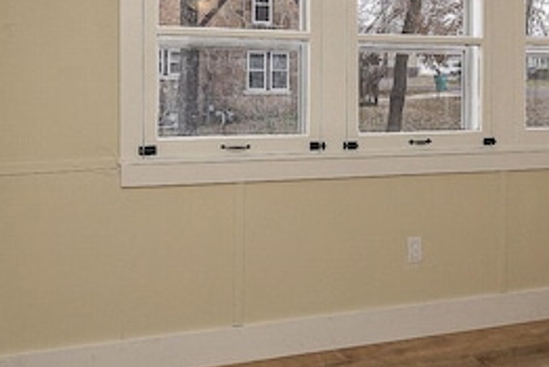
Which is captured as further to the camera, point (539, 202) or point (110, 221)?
point (539, 202)

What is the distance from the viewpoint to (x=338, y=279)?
2.96 m

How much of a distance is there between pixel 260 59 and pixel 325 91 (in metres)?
0.35

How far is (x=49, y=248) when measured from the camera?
264cm

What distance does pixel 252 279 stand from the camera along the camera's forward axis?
9.37 ft

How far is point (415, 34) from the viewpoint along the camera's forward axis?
113 inches

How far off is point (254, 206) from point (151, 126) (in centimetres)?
60

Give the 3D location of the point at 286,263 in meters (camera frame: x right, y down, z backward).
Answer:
(0.07, 0.36, -2.88)

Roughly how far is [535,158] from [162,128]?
1980 mm

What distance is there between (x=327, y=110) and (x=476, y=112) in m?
0.86

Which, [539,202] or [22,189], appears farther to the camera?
[539,202]

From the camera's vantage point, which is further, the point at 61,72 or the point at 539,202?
the point at 539,202

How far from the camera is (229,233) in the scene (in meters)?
2.80

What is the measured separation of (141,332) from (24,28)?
1.39 m

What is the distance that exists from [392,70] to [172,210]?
1.27 meters

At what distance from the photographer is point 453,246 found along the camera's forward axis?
10.1ft

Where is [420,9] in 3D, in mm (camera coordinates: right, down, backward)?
(764, -910, -2882)

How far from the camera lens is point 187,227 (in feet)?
9.03

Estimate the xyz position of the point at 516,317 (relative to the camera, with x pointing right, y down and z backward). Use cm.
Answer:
(132, 71, -321)

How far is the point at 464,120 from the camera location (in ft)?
10.1

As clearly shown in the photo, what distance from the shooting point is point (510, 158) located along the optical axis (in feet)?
10.1
